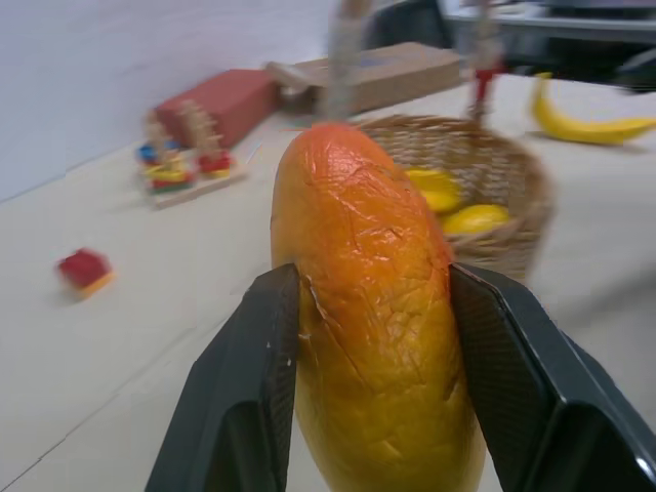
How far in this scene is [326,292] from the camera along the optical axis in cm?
8.4

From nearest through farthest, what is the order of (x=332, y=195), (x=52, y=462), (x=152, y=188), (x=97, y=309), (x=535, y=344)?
(x=535, y=344) < (x=332, y=195) < (x=52, y=462) < (x=97, y=309) < (x=152, y=188)

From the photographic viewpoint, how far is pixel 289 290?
0.081 m

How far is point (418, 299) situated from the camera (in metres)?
0.082

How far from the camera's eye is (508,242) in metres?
0.226

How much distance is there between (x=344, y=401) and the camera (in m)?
0.079

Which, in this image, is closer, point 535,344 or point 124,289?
point 535,344

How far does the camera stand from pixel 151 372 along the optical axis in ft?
0.942

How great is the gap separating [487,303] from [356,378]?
0.029 m

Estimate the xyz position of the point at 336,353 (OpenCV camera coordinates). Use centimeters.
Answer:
(0.2, 2.1, 8.1)

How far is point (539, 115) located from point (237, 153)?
41.8cm

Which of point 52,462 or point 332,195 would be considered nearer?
point 332,195

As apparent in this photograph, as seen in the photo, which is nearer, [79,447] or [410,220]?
[410,220]

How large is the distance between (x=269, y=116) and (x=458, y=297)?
2.050 ft

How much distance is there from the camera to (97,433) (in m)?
0.252

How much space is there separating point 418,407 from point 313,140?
6.5 cm

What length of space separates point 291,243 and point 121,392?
0.247 m

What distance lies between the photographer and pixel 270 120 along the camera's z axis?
2.127 feet

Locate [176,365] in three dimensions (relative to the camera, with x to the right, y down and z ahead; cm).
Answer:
(-11.0, 8.6, 29.1)

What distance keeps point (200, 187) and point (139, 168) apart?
113mm

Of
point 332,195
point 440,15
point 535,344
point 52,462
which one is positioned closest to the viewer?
point 535,344

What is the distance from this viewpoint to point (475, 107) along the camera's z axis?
1.042 ft

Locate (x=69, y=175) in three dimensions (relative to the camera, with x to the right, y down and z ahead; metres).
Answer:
(-0.337, -0.093, 0.519)
